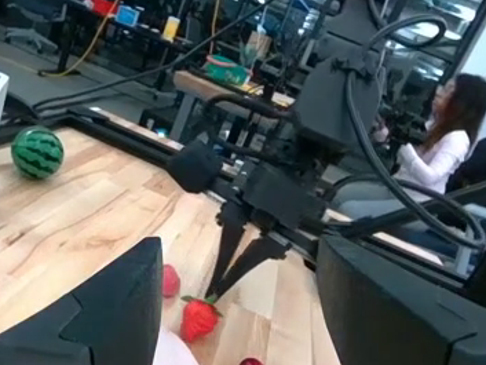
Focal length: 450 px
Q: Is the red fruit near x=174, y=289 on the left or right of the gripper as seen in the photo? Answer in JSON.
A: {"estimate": "left"}
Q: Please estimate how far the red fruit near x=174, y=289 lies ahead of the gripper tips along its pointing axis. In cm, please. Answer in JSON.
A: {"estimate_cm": 27.0}
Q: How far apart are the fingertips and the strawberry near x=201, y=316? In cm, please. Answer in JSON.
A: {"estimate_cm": 28.9}
